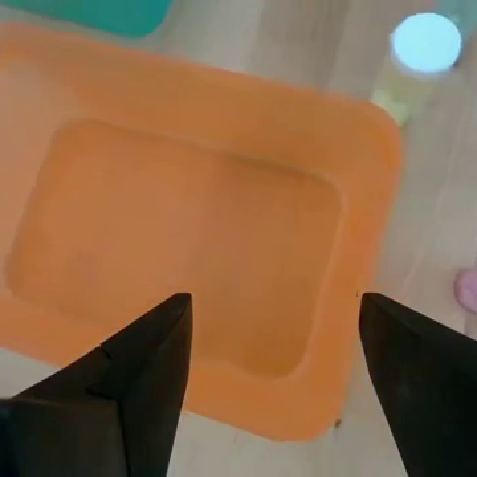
Q: If the gripper's shell got scuffed by the small white-capped bottle at pixel (425, 41), which side, right or left in the camera's view, would the scuff most likely be on?
A: Right
Q: After a pan to centre the orange bin at pixel (134, 176) that stops halfway, on which side of centre does the orange bin at pixel (134, 176) remain, left or right?
A: Left
Q: Is nudging the small white-capped bottle at pixel (425, 41) to the right in the camera frame the way to close the gap between it and the gripper?
A: No
